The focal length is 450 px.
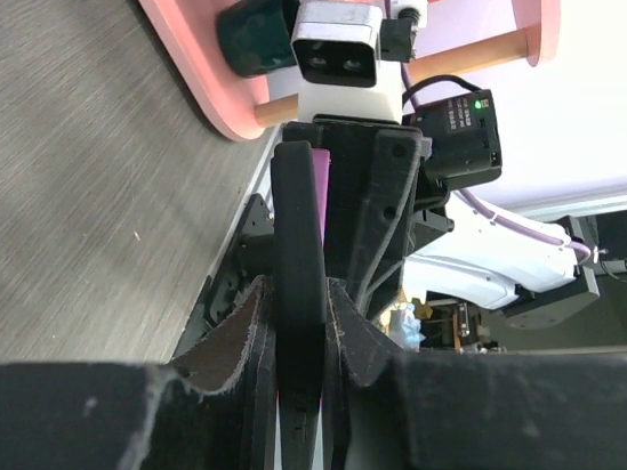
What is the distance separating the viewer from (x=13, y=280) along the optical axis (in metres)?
0.272

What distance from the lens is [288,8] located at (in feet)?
1.632

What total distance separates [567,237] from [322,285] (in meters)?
0.449

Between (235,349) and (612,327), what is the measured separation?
5.220 metres

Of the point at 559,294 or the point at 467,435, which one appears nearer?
the point at 467,435

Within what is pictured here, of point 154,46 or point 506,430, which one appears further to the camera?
point 154,46

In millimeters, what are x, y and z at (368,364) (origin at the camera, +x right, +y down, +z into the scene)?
(9, 22, 77)

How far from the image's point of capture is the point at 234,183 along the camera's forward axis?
1.807 ft

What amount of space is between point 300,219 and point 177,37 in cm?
39.0

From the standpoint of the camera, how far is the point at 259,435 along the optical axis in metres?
0.074

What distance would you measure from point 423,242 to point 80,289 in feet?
0.902

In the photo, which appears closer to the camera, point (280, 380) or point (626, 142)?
point (280, 380)

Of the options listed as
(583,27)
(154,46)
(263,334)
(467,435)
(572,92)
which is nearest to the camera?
(467,435)

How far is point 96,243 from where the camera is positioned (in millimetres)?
336

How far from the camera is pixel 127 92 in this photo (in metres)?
0.394

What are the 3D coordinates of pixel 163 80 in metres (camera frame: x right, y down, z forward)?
(-0.151, -0.156, 0.447)

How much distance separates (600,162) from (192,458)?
2.691ft

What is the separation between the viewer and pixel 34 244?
0.289 meters

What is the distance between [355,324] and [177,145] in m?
0.397

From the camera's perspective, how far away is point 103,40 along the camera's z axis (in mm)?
375

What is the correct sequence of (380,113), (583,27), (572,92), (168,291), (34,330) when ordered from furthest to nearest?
(572,92)
(583,27)
(168,291)
(34,330)
(380,113)

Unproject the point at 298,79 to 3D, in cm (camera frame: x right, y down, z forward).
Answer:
(-2.4, -24.5, 70.1)

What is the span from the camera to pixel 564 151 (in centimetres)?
70.2
